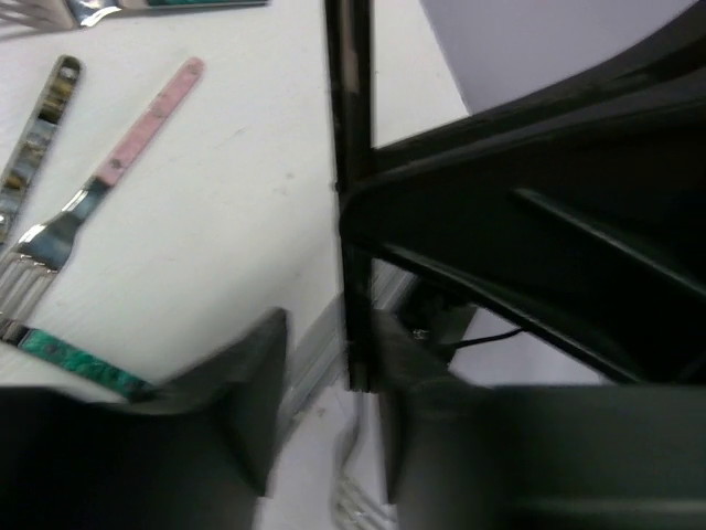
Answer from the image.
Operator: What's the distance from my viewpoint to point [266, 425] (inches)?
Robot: approximately 4.6 in
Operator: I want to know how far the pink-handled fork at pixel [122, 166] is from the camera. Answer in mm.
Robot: approximately 266 mm
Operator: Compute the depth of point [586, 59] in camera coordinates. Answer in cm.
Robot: approximately 53.2 cm
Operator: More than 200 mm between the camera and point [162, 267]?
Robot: yes
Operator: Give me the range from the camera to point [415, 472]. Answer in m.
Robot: approximately 0.063 m
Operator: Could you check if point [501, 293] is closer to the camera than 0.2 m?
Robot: yes
